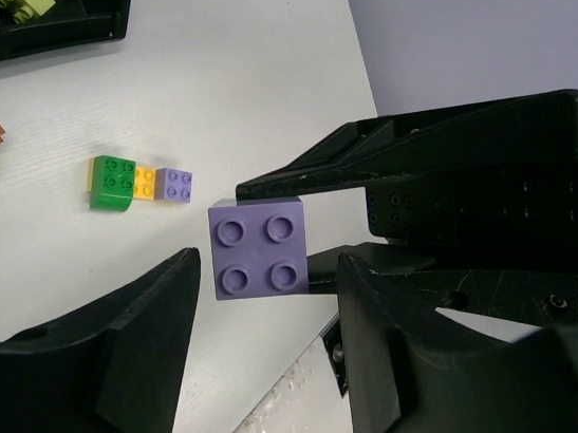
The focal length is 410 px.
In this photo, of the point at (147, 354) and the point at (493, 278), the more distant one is the point at (493, 278).
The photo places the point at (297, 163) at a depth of 0.175m.
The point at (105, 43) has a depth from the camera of 0.388m.
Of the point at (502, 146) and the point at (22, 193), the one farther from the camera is the point at (22, 193).
